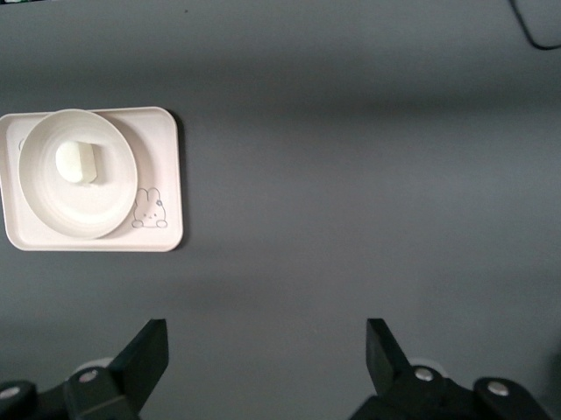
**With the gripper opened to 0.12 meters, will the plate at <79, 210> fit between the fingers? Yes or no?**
No

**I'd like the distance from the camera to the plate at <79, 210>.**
54.8 centimeters, roughly.

